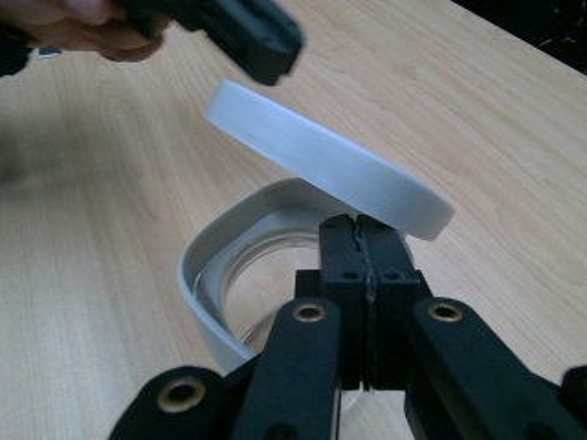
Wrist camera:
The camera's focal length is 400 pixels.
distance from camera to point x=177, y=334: 9.3 inches
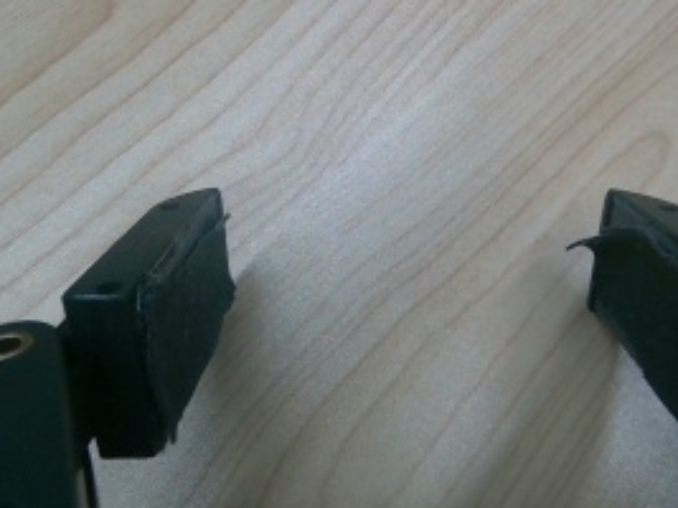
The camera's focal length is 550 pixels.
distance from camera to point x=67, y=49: 5.3 inches
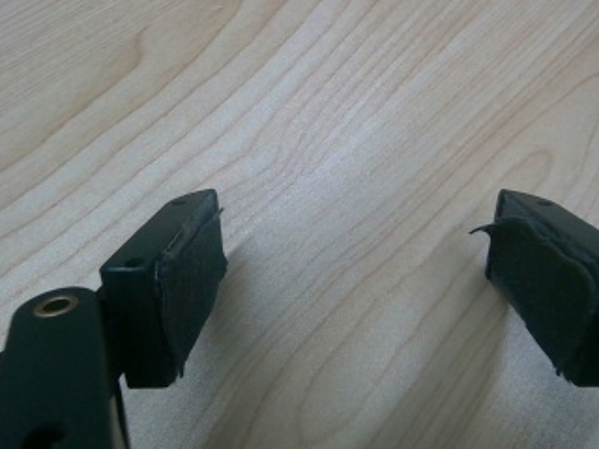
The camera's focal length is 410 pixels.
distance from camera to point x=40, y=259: 4.4 inches
